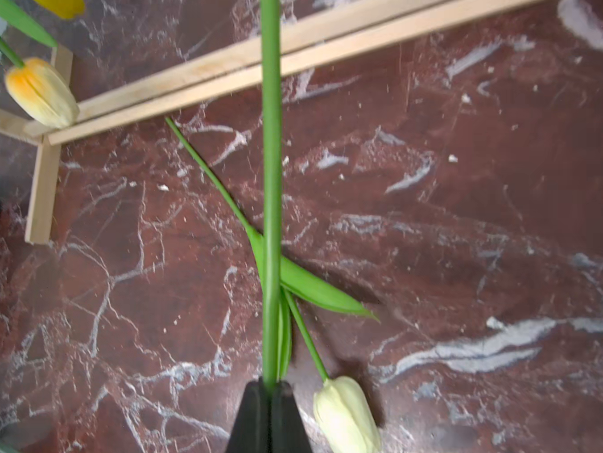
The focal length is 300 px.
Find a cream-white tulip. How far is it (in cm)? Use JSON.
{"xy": [342, 412], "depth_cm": 18.4}
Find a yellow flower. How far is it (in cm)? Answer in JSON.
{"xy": [39, 90], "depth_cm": 25.8}
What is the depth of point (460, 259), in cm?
19.5
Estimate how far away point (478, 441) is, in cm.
17.8
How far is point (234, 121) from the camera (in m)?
0.298
